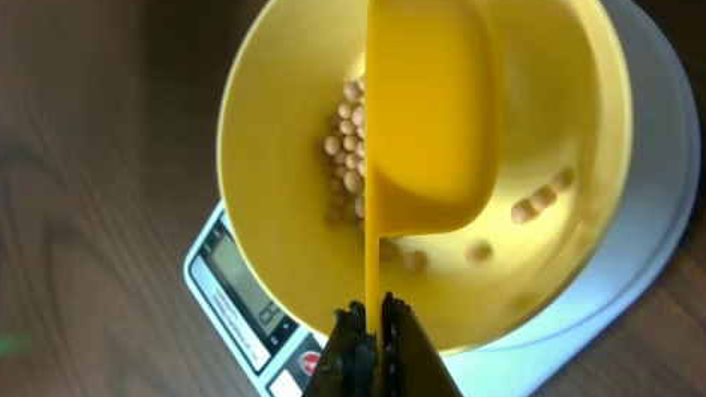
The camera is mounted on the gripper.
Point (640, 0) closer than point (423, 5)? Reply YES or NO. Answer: NO
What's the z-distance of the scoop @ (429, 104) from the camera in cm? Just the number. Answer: 9.8
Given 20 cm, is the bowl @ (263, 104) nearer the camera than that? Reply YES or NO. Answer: YES
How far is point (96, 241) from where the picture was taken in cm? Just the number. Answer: 31.8
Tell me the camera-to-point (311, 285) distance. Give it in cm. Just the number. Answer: 15.1
